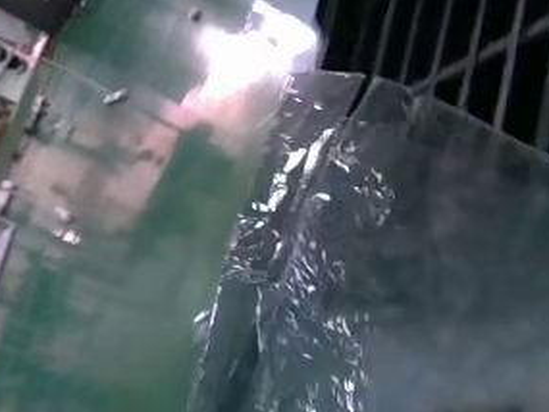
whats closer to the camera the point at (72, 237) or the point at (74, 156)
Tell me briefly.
That's the point at (72, 237).
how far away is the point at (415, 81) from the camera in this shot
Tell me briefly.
Its depth is about 2 feet.
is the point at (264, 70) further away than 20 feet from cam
No.
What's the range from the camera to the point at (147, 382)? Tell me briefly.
Roughly 10 feet from the viewpoint.
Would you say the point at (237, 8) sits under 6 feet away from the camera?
No.
